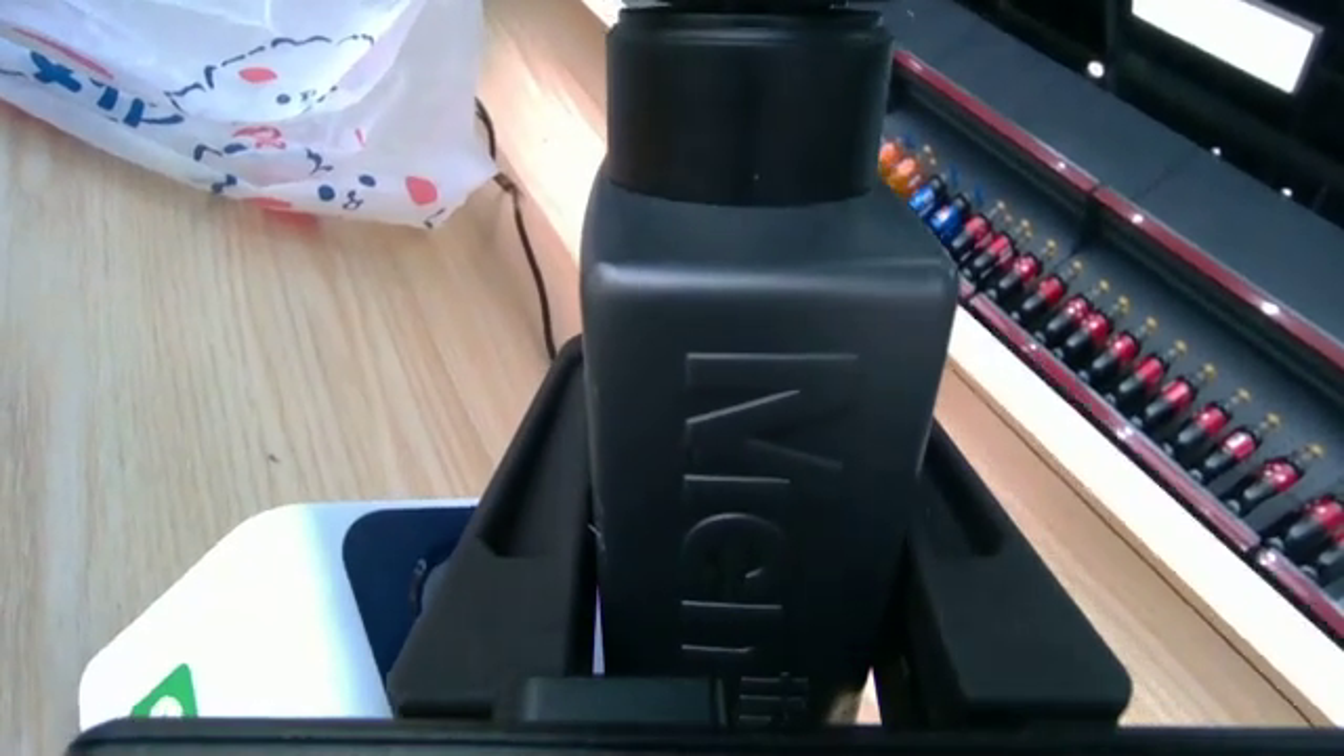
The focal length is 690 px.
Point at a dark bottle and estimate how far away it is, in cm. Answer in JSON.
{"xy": [1202, 429], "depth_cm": 155.0}
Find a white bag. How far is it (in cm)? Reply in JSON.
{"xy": [290, 103], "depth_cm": 25.4}
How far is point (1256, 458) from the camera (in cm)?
148.9
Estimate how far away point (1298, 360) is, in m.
1.50
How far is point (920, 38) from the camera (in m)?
2.21
